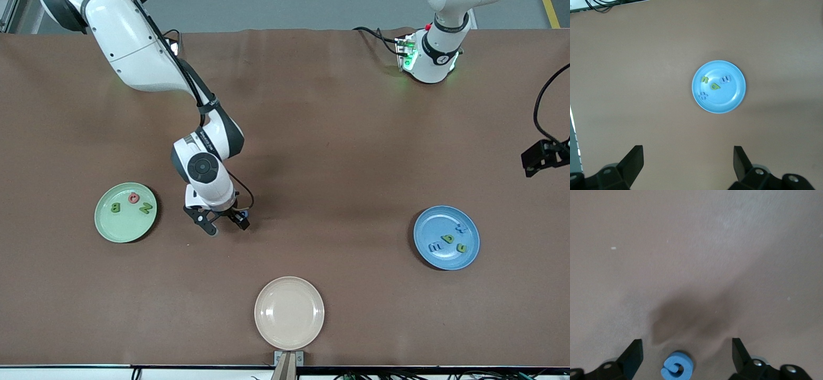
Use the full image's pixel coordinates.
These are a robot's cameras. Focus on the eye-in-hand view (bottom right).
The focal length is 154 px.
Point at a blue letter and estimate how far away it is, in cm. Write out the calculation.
Pixel: (677, 366)
Endpoints: (663, 365), (693, 365)
Size in the image = 693 - 663 = 30 px
Real size ≈ 3.1 cm
Distance from the camera = focal length * real size / size in the image = 154 * 3.1 / 30 = 15.9 cm
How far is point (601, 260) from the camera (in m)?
0.16
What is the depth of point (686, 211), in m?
0.15
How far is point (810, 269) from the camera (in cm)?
14.7
